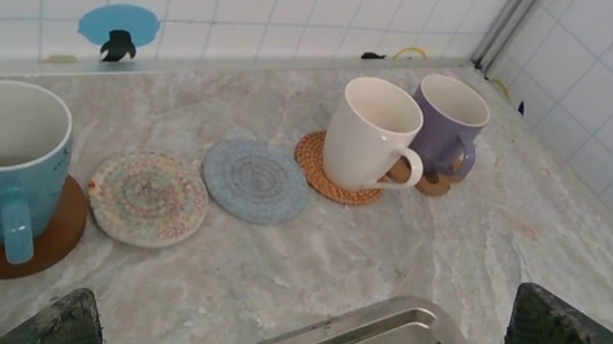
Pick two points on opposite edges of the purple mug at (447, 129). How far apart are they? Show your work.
True size: about 11.3 cm
Endpoints: (442, 173), (454, 79)
Size in the image = sqrt((454 - 442)^2 + (173 - 79)^2) = 95 px
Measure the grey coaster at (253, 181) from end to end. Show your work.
True size: about 10.9 cm
Endpoints: (205, 157), (302, 206)
Size in the image = sqrt((302 - 205)^2 + (206 - 157)^2) = 109 px
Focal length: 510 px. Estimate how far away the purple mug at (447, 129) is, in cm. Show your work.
Depth = focal length * true size / size in the image = 510 * 11.3 / 95 = 60.7 cm
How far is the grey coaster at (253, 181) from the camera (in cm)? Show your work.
Depth = focal length * true size / size in the image = 510 * 10.9 / 109 = 51.0 cm
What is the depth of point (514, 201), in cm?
63.2
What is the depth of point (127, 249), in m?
0.419
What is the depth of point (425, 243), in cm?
53.3
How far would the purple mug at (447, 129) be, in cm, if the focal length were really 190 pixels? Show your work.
Depth = focal length * true size / size in the image = 190 * 11.3 / 95 = 22.6 cm
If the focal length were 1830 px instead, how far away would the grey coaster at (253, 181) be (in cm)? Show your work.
Depth = focal length * true size / size in the image = 1830 * 10.9 / 109 = 183.0 cm
